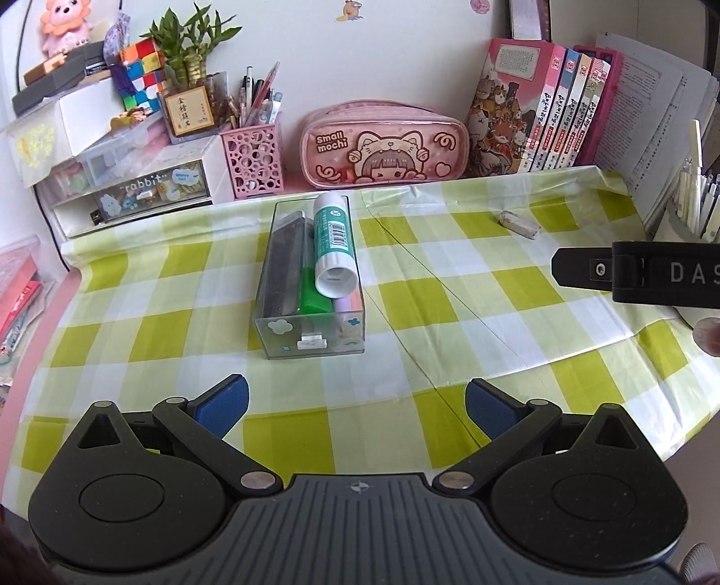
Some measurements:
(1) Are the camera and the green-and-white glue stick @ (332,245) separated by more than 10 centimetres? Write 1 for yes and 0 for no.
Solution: 1
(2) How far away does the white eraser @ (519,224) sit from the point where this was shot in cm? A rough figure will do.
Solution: 35 centimetres
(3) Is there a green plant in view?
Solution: Yes, there is a green plant at the back left of the table.
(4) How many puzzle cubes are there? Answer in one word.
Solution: One
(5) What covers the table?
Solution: The table is covered with a green-and-white checkered cloth.
